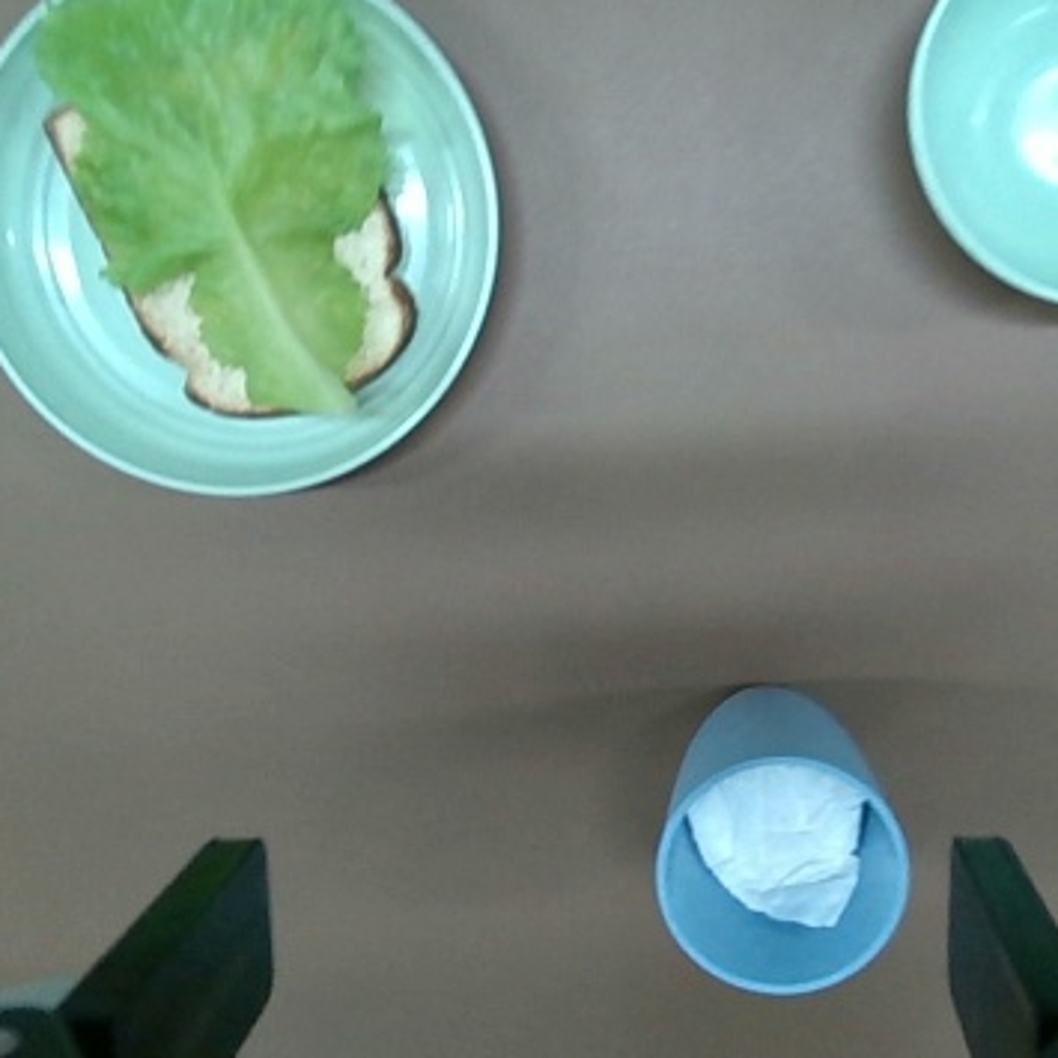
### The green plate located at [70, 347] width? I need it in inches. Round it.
approx. 8 inches

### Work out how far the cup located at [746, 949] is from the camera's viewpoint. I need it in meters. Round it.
approx. 0.38 meters

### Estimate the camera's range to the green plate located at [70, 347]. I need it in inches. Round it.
approx. 17 inches

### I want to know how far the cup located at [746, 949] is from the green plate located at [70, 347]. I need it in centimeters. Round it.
approx. 33 centimeters

